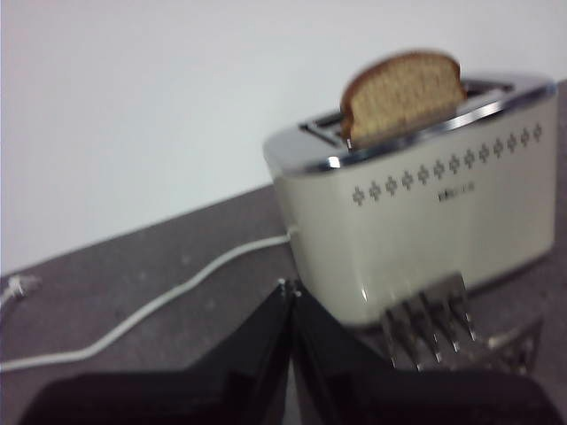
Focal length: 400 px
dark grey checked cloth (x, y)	No dark grey checked cloth visible.
toaster pixel	column 425, row 213
